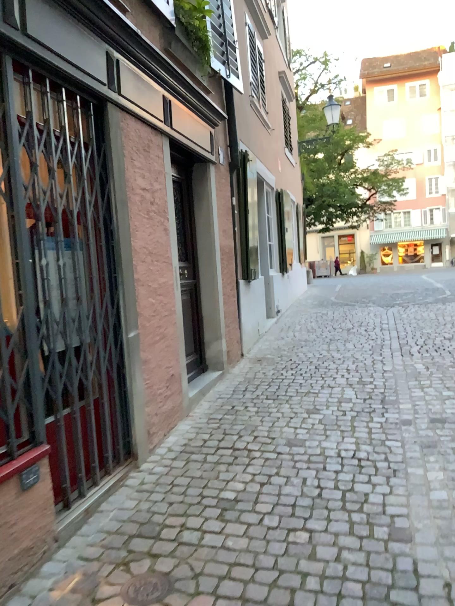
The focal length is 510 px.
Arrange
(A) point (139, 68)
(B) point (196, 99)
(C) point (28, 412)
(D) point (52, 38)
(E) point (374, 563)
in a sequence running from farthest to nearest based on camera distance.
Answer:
(B) point (196, 99) > (A) point (139, 68) > (D) point (52, 38) > (C) point (28, 412) > (E) point (374, 563)

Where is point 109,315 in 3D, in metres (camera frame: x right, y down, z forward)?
(-0.68, 0.11, 2.92)

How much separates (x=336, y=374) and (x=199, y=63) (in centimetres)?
307

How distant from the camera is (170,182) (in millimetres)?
4031

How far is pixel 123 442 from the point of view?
3053mm

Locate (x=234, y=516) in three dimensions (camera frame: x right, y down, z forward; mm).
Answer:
(38, 1040, 2396)

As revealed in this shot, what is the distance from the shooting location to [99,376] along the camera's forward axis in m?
2.77

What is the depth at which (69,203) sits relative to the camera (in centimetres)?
259

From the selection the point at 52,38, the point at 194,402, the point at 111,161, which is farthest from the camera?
the point at 194,402

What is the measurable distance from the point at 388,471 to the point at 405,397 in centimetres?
124

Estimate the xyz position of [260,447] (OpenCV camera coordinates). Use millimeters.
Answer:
(213, 944, 3162)

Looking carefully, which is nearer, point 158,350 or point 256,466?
point 256,466

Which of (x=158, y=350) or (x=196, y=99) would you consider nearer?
(x=158, y=350)

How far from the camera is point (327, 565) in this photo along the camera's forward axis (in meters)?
2.01

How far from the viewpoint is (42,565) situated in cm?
208

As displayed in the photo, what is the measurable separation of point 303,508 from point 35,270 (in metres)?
1.68

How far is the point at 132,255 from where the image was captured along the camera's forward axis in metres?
3.08

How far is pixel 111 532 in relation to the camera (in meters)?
2.31

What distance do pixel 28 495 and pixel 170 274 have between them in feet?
6.55

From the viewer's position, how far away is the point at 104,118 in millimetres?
2945

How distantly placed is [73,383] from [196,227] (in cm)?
258

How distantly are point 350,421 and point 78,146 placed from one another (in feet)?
8.09

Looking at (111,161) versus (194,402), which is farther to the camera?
(194,402)
